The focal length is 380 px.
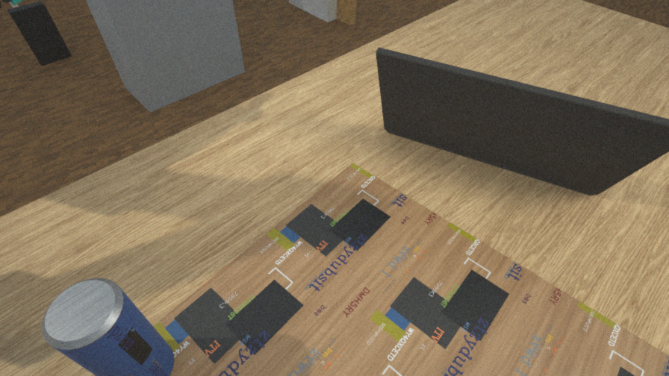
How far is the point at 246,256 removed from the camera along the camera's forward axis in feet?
1.489

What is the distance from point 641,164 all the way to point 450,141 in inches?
8.65

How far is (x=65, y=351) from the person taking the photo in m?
0.256

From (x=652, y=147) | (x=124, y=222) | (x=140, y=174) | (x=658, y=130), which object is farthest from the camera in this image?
(x=140, y=174)

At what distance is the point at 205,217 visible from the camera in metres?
0.495

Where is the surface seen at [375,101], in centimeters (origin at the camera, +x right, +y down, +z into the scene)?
(7.2, -15.2, 67.0)

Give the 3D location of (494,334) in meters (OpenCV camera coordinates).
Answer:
(0.167, 0.153, 0.397)

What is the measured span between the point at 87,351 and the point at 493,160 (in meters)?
0.518

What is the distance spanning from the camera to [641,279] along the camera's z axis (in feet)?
1.464

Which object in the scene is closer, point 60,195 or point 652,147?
point 652,147

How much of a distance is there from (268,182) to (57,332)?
0.314 metres

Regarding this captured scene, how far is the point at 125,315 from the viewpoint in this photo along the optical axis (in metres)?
0.279

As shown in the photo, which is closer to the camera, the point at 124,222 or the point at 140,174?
the point at 124,222

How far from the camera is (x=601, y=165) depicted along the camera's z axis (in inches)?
17.82

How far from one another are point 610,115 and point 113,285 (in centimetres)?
46.1

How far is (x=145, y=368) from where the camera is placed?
1.047ft

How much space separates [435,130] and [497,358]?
30.0 centimetres

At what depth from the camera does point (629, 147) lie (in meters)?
0.401

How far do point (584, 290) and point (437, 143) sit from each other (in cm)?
26.6

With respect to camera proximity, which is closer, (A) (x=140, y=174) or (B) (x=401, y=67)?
(B) (x=401, y=67)

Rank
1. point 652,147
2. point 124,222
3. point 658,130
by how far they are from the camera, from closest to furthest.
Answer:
point 658,130 < point 652,147 < point 124,222

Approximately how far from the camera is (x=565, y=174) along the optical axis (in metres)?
0.508

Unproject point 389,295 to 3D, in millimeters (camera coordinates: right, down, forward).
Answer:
(61, 120, 423)
